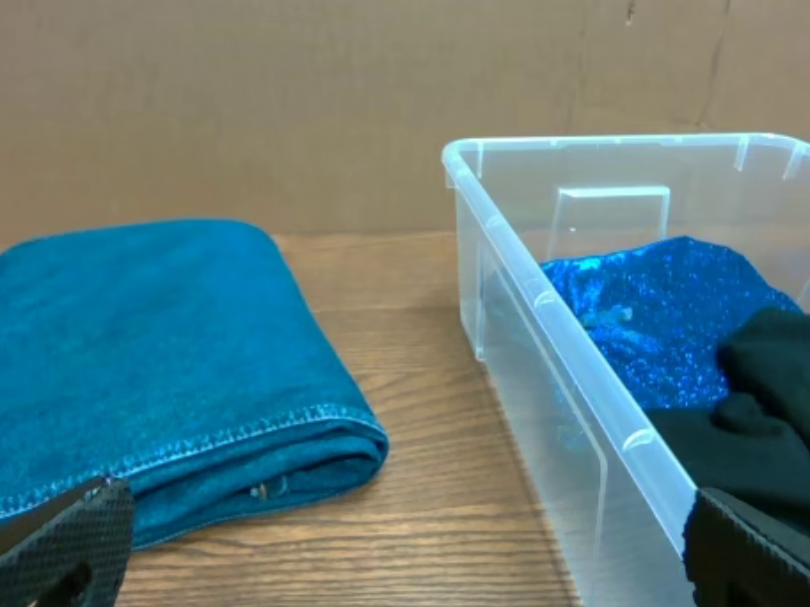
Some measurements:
(1) How far away along the pointing direction is the folded teal cloth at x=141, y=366 from the gripper fingertips, in centimeters? Round it. Digits only.
Solution: 20
(2) can u tell if the folded teal cloth is left or right of gripper
Solution: left
